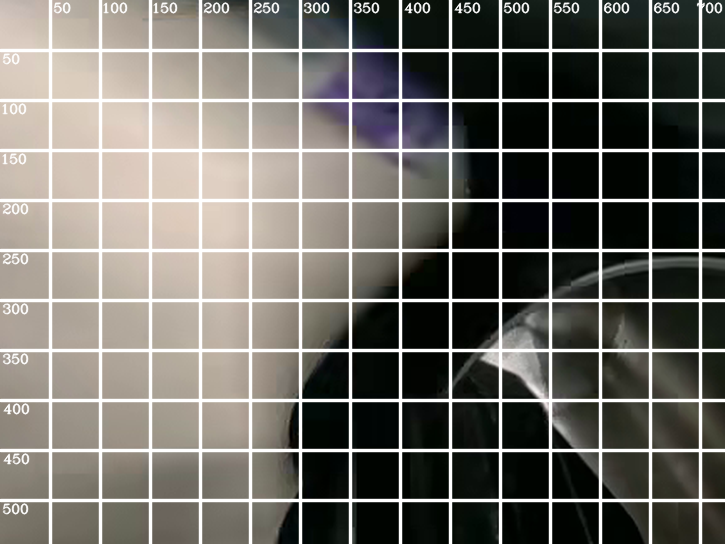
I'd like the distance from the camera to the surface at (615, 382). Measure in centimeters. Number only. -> 12.1
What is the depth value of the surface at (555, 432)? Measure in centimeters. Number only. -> 6.8
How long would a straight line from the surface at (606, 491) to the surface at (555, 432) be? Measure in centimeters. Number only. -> 0.8
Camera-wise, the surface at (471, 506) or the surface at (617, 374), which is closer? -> surface at (471, 506)
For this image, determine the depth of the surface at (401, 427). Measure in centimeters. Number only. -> 6.9
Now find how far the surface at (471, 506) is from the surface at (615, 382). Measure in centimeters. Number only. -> 6.8
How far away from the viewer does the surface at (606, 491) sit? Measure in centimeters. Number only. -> 6.3
